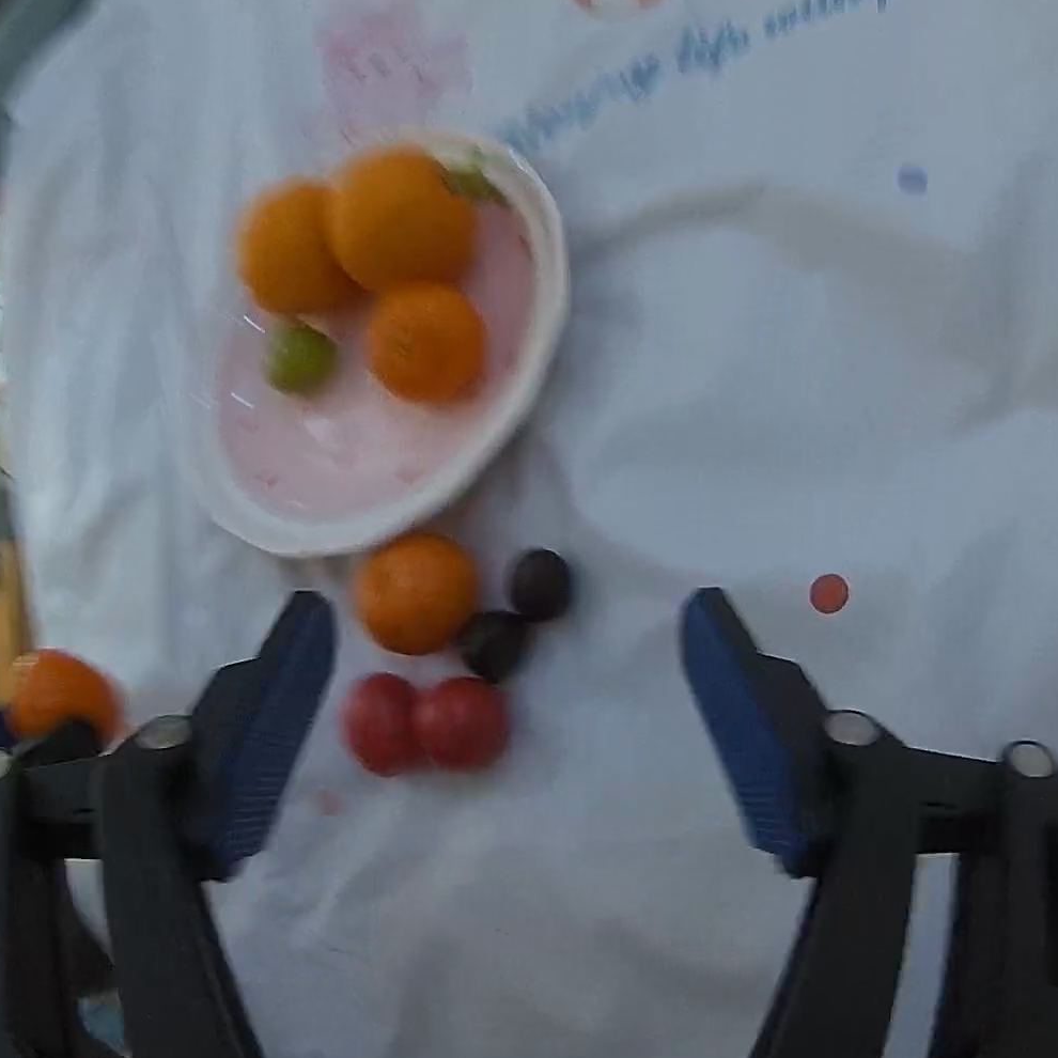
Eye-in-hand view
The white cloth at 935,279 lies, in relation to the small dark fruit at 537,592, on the right side of it in the image.
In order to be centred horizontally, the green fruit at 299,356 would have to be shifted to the right.
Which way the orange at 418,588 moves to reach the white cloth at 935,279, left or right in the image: right.
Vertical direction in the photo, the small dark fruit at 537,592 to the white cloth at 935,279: up.
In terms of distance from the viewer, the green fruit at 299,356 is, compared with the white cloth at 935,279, farther.
